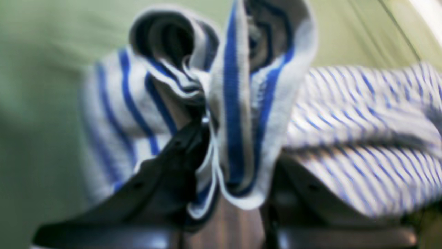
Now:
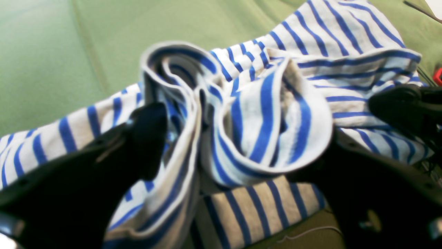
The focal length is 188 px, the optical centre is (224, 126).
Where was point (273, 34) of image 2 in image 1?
[397, 78]
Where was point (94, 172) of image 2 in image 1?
on the gripper
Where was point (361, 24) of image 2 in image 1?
out of view
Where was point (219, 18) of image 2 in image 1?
[349, 49]
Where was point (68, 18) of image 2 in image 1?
out of view
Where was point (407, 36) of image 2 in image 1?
out of view
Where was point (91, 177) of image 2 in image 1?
on the gripper
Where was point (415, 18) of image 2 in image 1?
out of view
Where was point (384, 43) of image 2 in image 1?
out of view
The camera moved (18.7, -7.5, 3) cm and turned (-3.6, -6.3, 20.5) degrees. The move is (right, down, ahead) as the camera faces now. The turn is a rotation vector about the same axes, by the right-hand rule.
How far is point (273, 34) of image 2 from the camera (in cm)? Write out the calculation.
In image 1: (397, 78)
Lens distortion: small
Corrected for the turn = (397, 78) rotated by (3.6, 6.3, -20.5) degrees = (410, -11)
Disparity in x = 410 - 273 = 137 px
Pixels from centre = 410 - 224 = 186 px
Depth = (focal length * move right - pixels from centre * move ahead) / disparity = (188 * 18.7 - 186 * 3) / 137 = (3515.6 - 558) / 137 = 2957.6 / 137 = 21.6 cm
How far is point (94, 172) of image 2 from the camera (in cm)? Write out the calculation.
In image 1: it moves with the camera, so can't triangulate
Depth by eye ~ 6.3 cm
